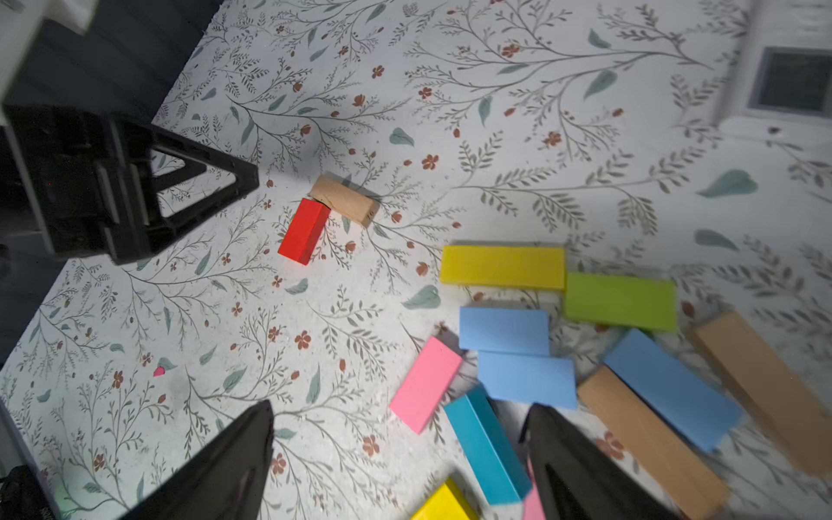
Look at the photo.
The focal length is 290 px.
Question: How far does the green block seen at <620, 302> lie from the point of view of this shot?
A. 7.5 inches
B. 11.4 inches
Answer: A. 7.5 inches

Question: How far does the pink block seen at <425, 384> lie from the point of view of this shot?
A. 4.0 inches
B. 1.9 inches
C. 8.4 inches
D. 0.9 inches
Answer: C. 8.4 inches

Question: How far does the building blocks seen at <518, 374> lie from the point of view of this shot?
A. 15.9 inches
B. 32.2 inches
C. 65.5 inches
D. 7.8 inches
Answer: D. 7.8 inches

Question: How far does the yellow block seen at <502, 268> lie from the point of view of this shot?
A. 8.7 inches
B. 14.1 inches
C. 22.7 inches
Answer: A. 8.7 inches

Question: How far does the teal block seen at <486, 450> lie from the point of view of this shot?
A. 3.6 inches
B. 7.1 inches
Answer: B. 7.1 inches

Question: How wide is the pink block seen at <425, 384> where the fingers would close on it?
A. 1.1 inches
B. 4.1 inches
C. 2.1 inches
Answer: A. 1.1 inches

